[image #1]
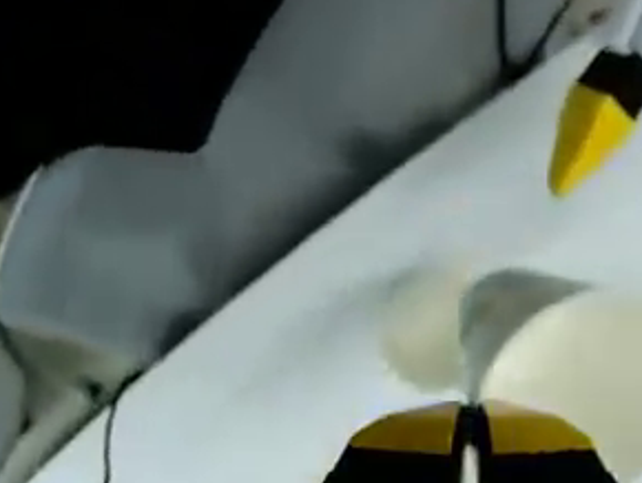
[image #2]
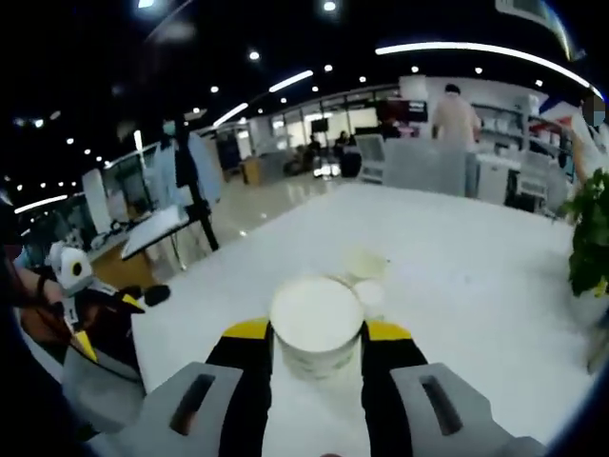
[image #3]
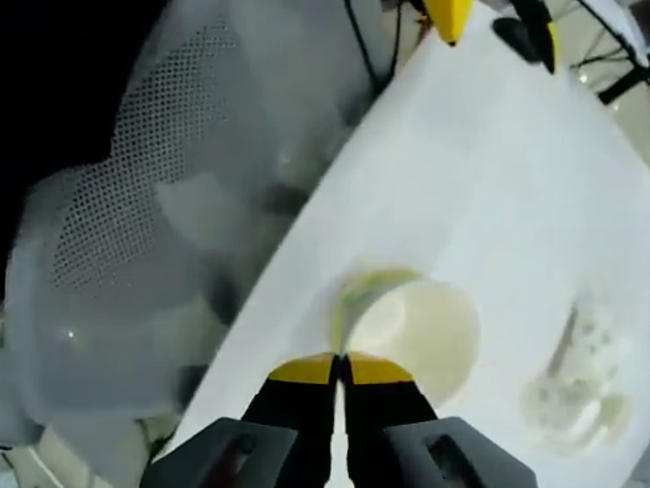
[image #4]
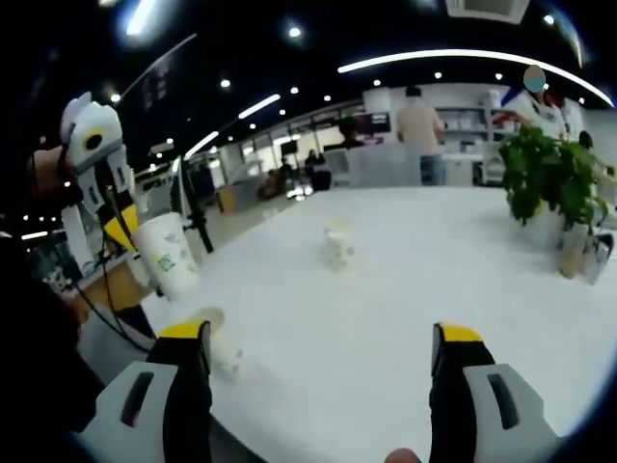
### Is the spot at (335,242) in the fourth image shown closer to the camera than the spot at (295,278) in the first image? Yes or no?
No

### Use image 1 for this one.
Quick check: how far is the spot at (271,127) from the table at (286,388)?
19.1 centimeters

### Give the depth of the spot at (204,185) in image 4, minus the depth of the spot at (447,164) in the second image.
448.3 centimeters

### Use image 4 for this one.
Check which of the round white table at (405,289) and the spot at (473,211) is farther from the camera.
The spot at (473,211)

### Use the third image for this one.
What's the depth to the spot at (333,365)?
10.4 centimeters

